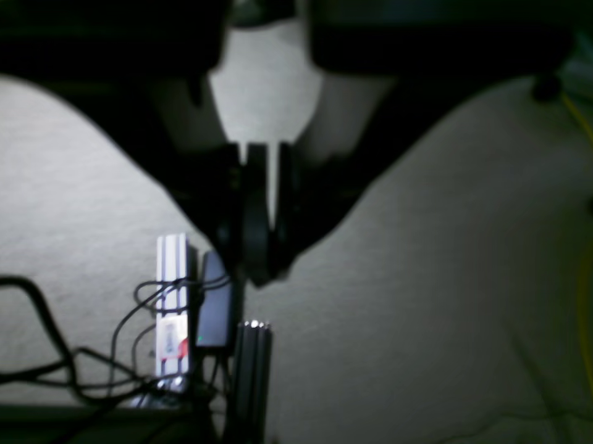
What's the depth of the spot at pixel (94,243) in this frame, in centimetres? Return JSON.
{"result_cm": 76.6}
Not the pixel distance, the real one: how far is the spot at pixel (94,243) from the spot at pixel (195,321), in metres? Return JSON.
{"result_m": 0.350}
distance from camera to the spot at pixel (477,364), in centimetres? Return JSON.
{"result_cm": 65.8}
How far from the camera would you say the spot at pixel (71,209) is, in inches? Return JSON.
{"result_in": 32.0}
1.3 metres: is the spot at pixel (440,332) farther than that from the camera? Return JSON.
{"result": false}
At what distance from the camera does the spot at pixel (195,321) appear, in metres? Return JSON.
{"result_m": 0.657}
